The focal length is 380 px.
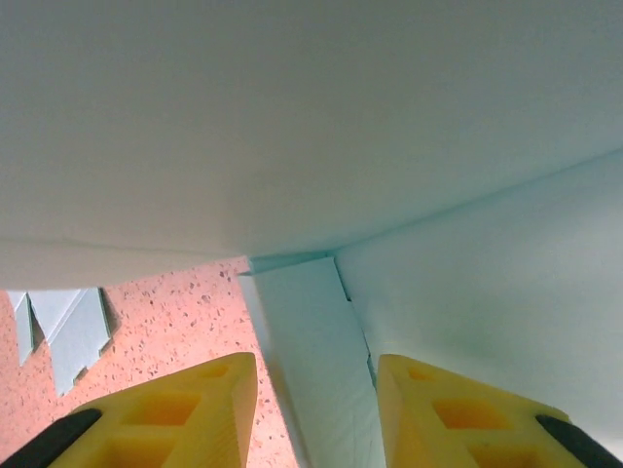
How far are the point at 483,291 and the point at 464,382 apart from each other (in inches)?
1.45

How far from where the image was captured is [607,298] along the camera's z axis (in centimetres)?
8.8

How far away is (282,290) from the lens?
102 millimetres

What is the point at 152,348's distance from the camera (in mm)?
198

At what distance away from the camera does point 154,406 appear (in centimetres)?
7.0

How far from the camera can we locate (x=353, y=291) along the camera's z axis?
12.6cm

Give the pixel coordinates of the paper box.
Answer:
(321, 127)

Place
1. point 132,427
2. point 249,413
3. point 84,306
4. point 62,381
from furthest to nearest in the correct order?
point 62,381 > point 84,306 > point 249,413 > point 132,427

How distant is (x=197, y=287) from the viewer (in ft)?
0.564

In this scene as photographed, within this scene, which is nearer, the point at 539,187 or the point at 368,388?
the point at 539,187

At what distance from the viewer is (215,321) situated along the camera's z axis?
16.7cm

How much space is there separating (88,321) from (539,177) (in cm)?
24.6

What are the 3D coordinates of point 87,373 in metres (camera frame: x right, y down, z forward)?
(-0.147, 0.092, 0.245)

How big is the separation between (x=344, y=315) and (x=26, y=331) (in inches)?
11.37

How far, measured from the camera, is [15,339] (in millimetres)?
314

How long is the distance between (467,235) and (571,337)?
3.5 cm

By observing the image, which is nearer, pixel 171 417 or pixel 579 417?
pixel 171 417

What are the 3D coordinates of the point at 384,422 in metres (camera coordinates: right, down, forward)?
(0.017, 0.043, 0.085)
